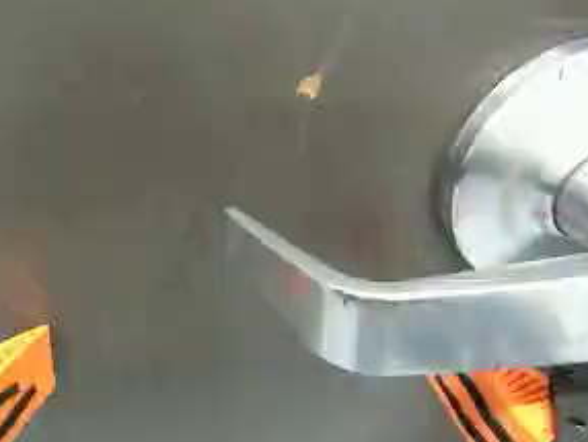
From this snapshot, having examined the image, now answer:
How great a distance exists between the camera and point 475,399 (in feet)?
0.511

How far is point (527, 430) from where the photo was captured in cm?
13.0

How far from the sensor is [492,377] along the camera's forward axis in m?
0.149

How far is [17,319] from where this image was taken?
0.619 ft

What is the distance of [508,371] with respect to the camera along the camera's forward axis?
5.85 inches

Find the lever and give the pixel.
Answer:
(519, 315)
